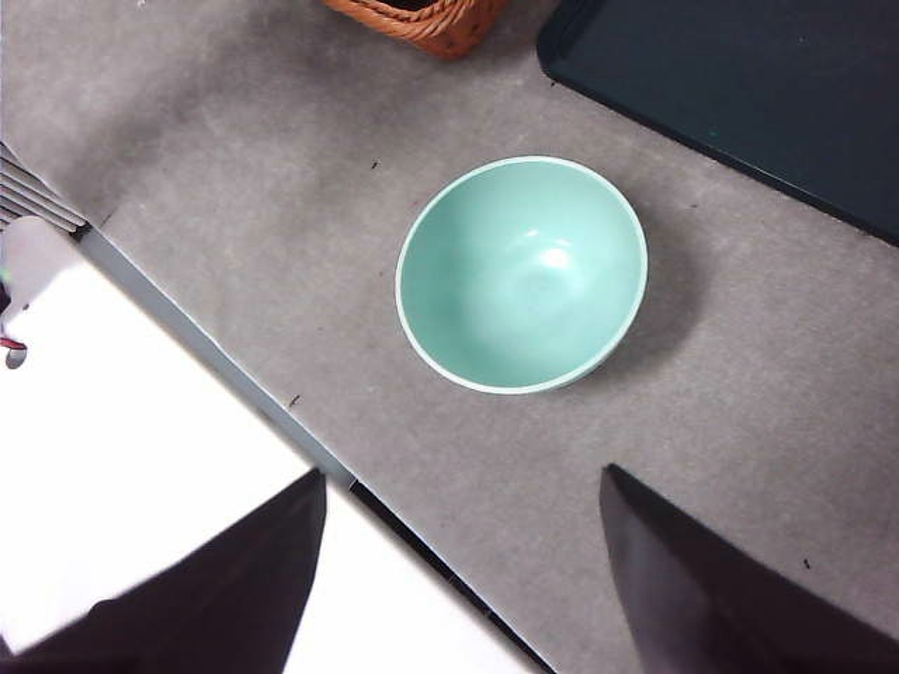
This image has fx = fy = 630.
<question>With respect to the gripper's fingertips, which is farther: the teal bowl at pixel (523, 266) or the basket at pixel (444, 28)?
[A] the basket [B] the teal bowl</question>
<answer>A</answer>
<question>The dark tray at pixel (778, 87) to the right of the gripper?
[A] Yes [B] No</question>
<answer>A</answer>
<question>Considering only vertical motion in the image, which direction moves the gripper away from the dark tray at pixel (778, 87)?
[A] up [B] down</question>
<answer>B</answer>
